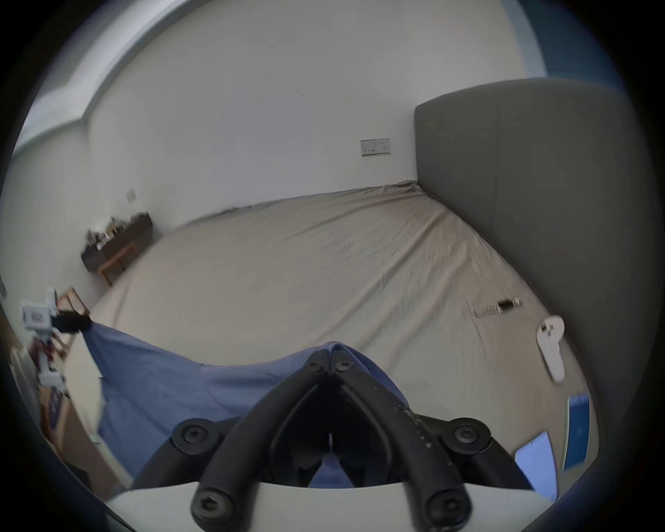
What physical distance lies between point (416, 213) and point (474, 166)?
1.012ft

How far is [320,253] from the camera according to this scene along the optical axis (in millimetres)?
596

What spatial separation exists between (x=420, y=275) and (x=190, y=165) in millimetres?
1592

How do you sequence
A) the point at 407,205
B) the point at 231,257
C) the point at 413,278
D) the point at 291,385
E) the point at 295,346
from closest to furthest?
1. the point at 291,385
2. the point at 295,346
3. the point at 413,278
4. the point at 231,257
5. the point at 407,205

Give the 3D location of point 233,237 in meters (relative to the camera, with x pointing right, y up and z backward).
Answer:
(-0.464, 0.137, -0.844)

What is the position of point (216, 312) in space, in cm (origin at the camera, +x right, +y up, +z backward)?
(-30.5, -12.1, -45.0)

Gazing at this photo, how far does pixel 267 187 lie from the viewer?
1185 millimetres

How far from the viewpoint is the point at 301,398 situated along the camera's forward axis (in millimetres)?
66

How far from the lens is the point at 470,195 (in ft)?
1.771

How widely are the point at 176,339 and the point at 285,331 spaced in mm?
319

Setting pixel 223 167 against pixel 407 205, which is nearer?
pixel 407 205

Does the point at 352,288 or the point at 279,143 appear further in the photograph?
the point at 279,143

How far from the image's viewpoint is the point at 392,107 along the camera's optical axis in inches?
33.70

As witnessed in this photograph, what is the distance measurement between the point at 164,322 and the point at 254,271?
341 mm

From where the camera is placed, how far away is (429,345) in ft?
0.975

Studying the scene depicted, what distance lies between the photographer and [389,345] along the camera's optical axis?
31.5cm

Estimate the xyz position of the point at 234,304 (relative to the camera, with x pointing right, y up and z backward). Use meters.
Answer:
(-0.256, -0.100, -0.464)

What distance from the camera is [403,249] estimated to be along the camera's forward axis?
54.4 centimetres

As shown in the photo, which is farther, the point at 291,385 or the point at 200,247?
the point at 200,247

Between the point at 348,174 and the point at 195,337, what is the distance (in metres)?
1.131

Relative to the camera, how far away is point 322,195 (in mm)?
1138

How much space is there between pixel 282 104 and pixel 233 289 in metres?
1.074

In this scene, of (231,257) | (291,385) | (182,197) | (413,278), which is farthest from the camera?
(182,197)
